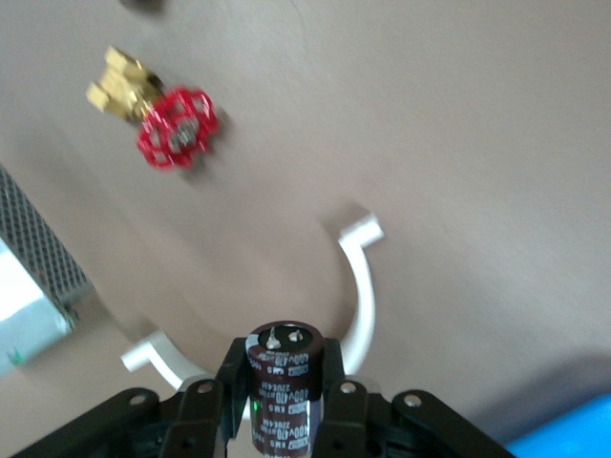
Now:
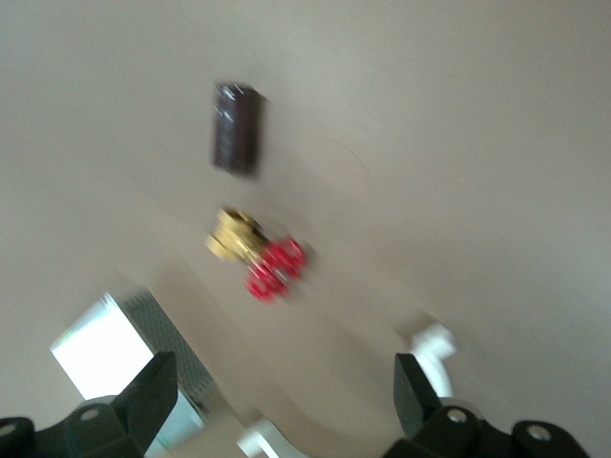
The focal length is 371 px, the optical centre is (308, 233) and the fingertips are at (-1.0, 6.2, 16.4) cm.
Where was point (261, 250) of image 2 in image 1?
[158, 101]
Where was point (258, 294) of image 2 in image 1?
[150, 158]
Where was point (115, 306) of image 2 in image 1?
out of view
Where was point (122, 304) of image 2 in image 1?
out of view
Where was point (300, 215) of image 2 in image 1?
[214, 70]
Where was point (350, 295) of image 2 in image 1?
[268, 175]
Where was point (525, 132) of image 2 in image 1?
out of view
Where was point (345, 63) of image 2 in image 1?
out of view
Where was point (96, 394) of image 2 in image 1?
out of view
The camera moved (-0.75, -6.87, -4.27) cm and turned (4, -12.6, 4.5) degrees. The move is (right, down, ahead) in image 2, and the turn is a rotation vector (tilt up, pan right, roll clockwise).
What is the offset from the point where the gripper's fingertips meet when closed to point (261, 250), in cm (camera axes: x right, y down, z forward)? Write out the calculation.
Match in image 1: (158, 101)
Lens distortion: small
Without the rotation = (158, 101) rotated by (-4, 12.6, -4.5) degrees = (241, 145)
Parallax in y = 145 − 250 = -105 px
Pixels from centre = 145 − 233 = -88 px
Depth = (focal length × move down − pixels from centre × move ahead) ÷ parallax = (371 × (-6.87) − (-88) × (-4.27)) ÷ (-105) = (-2548.77 − 375.76) ÷ (-105) = -2924.53 ÷ (-105) = 27.9 cm
Right of the camera = (x − centre x) × depth ÷ focal length = (261 − 308) × 27.9 ÷ 371 = -3.5 cm
Down from the camera = (y − centre y) × depth ÷ focal length = (250 − 233) × 27.9 ÷ 371 = 1.3 cm
From the fingertips = (right, down, depth) − fingertips = (-3.5, 1.3, 27.9) − (-1.0, 6.2, 16.4) = (-2.5, -4.9, 11.5) cm
If I closed now, would that point be between the fingertips? no
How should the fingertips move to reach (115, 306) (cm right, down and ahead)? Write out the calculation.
Match in image 1: out of view, so can't triangulate
Depth by eye ≈ 30.7 cm
Right of the camera ≈ -16.1 cm
Down from the camera ≈ 6.2 cm
From the fingertips = (right, down, depth) − fingertips = (-16.1, 6.2, 30.7) − (-1.0, 6.2, 16.4) = (-15.1, 0.0, 14.3) cm
If I closed now, would that point be between the fingertips? no
